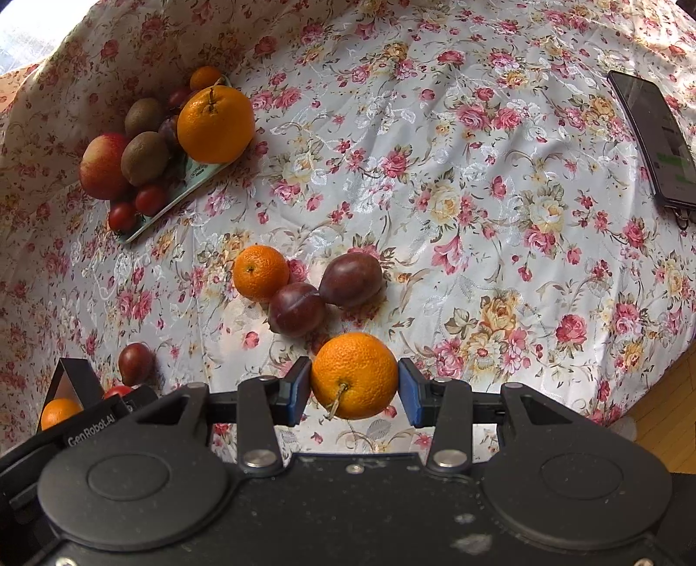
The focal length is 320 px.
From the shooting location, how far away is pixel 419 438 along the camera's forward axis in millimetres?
189

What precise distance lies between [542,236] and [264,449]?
220 mm

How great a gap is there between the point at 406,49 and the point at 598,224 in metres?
0.236

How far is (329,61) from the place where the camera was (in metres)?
0.265

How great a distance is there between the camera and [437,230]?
218mm

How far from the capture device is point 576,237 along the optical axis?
198 millimetres

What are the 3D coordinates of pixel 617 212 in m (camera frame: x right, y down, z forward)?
(0.206, -0.058, 0.192)

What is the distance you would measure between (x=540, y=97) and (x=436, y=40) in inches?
4.77

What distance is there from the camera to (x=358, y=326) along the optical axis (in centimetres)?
21.6

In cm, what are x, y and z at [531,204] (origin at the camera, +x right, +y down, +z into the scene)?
(12.7, -5.9, 20.8)

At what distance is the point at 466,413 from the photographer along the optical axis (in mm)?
74

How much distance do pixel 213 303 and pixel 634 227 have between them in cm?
34.6

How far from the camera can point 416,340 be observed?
8.20 inches

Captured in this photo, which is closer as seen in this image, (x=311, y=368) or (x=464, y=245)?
(x=311, y=368)

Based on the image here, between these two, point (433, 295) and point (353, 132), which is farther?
point (353, 132)

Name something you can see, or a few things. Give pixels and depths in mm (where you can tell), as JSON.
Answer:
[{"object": "loose mandarin", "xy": [260, 272], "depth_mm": 207}, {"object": "floral tablecloth", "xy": [435, 174], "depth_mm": 221}, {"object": "stemmed mandarin", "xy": [353, 375], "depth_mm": 115}, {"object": "phone", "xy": [653, 135]}]

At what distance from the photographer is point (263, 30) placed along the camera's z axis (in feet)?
0.825

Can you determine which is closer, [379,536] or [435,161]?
[379,536]
